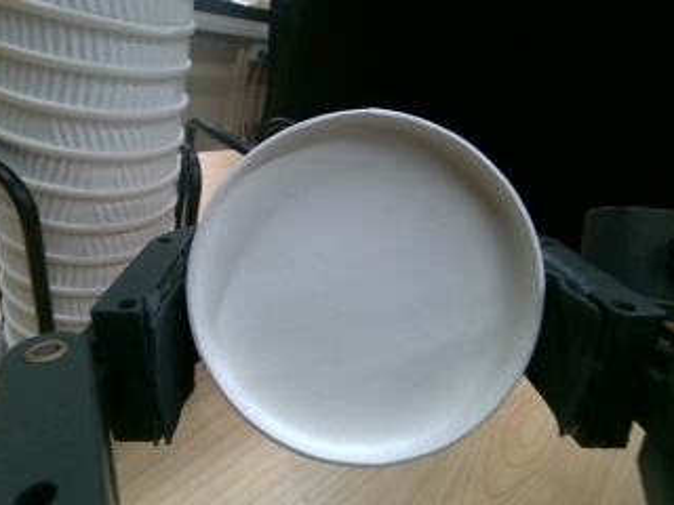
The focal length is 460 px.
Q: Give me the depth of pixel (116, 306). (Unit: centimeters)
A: 7.0 centimetres
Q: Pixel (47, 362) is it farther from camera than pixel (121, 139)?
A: no
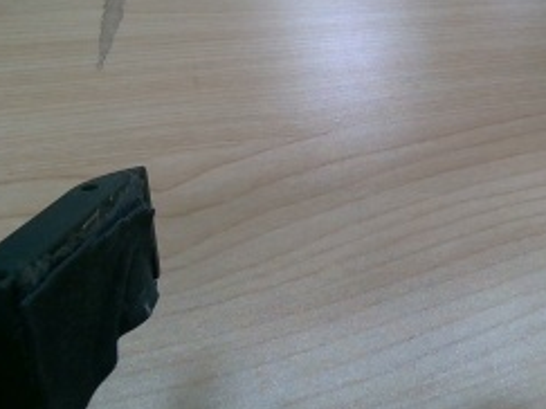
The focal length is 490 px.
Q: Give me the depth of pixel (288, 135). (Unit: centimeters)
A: 16.5 centimetres
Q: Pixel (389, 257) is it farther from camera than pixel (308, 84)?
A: no
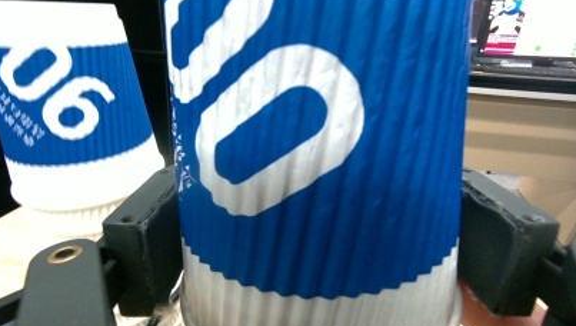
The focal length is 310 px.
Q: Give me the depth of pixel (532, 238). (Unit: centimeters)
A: 6.4 centimetres
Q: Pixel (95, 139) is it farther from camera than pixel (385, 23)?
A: yes
